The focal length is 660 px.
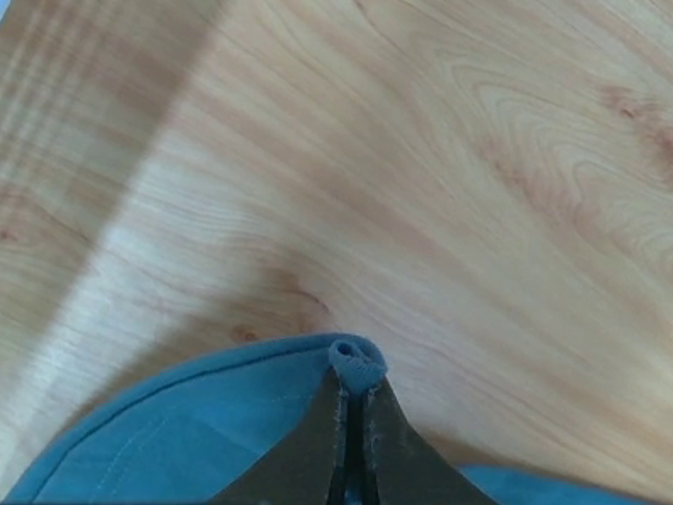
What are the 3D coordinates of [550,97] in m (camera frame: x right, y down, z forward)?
(0.067, -0.048, 0.208)

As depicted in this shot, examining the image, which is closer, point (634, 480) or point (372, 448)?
point (372, 448)

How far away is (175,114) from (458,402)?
12.7 centimetres

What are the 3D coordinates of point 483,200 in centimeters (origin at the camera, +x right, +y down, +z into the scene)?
(4.7, -1.6, 21.0)

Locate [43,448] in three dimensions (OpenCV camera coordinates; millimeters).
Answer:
(-91, 61, 203)

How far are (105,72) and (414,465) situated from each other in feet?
0.49

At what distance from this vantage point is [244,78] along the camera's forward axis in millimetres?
196

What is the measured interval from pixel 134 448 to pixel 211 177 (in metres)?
0.09

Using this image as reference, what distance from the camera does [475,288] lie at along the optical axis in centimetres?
21.3

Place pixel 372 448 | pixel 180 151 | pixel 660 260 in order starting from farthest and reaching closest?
pixel 660 260
pixel 180 151
pixel 372 448

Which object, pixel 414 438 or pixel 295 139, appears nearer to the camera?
pixel 414 438

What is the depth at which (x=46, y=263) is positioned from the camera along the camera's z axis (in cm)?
19.6

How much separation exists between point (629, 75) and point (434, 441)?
134 mm

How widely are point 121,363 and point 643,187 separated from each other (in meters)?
0.18

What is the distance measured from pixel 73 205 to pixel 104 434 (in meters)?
0.07

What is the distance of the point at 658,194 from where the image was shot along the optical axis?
216mm

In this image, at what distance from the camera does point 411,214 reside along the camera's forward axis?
0.21 m

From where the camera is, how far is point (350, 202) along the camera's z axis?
20.5cm

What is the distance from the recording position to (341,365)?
0.14 meters

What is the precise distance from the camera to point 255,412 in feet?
0.69

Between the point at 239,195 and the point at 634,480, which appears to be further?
the point at 634,480

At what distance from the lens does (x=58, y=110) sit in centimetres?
19.2

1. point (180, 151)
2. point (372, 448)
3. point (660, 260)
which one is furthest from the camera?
point (660, 260)
